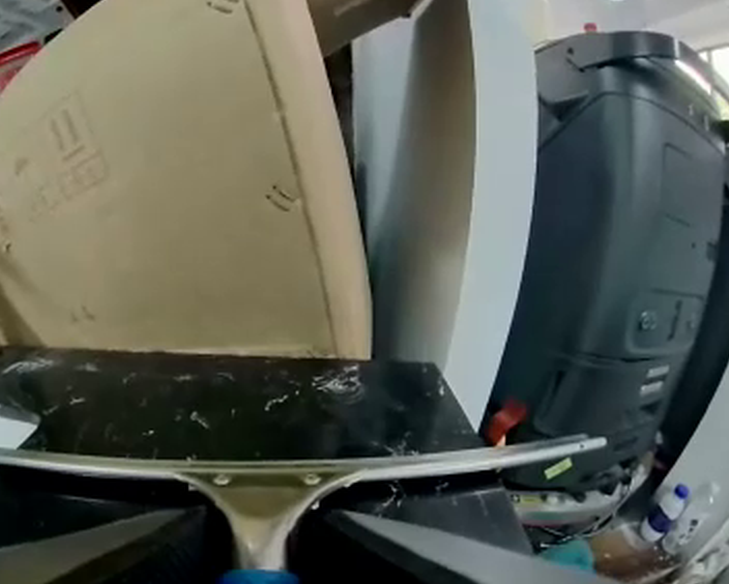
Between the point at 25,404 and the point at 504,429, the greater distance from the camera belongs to the point at 504,429.
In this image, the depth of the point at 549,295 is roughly 24 inches.
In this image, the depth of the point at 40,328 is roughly 9 inches.
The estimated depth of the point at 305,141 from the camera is 7 inches.
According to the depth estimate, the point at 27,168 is 6 inches from the camera.
